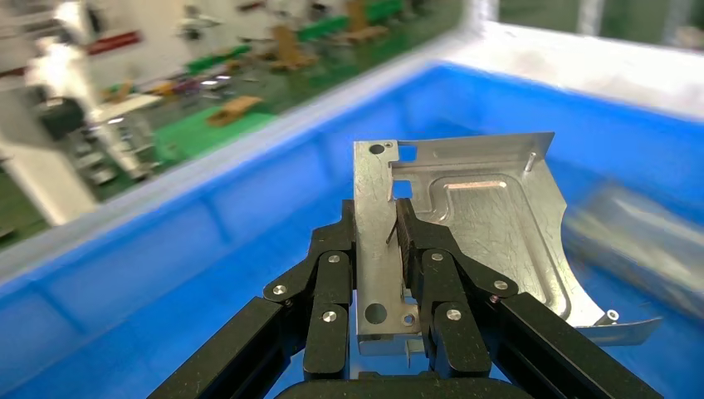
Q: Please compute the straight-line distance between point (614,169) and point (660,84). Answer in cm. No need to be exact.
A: Roughly 21 centimeters.
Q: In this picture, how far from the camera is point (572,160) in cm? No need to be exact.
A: Somewhere near 34 centimeters.
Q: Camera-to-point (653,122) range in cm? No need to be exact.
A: Approximately 28 centimeters.
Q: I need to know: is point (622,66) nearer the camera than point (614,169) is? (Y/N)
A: N
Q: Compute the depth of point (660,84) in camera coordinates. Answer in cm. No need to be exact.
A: Point (660,84) sits about 43 centimeters away.
